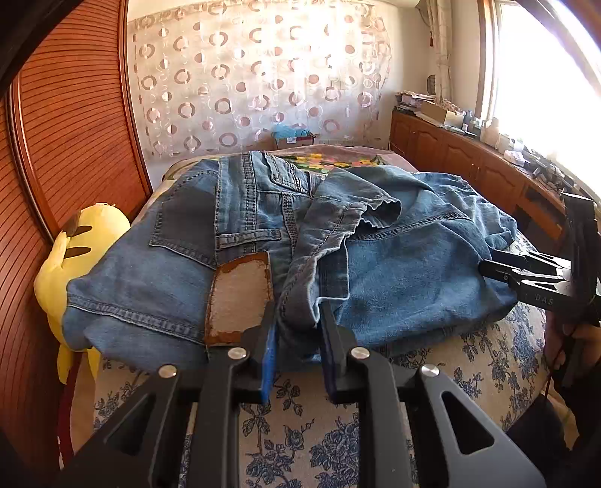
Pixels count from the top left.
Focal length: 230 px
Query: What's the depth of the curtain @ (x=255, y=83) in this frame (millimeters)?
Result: ~1501mm
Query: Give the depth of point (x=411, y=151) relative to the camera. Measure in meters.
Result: ~1.777m
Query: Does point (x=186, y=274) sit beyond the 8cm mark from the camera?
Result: yes
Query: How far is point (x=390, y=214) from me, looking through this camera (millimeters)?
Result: ~222mm
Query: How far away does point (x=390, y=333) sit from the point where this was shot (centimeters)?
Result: ~14.0cm
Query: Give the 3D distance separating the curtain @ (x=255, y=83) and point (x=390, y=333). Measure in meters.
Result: ~2.003m
